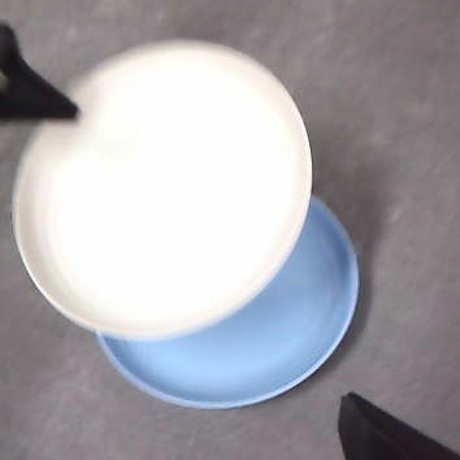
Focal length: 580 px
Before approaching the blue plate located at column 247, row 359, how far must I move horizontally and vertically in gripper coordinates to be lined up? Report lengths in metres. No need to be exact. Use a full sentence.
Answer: To center the blue plate located at column 247, row 359 on the tool axis, the gripper moves 0.07 metres right and 0.14 metres down.
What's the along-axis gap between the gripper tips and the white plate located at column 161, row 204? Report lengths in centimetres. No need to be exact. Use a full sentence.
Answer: The approach depth from the fingertips to the white plate located at column 161, row 204 is about 28 centimetres.
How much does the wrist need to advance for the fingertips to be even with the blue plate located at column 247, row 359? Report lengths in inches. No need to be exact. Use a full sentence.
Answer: The approach depth from the fingertips to the blue plate located at column 247, row 359 is about 11 inches.
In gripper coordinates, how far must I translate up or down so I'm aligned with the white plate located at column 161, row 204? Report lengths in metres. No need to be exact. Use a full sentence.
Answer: The TCP, moving up or down in the gripper frame to center on the white plate located at column 161, row 204, needs to go 0.03 metres down.
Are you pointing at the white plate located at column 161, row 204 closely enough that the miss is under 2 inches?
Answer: Yes.
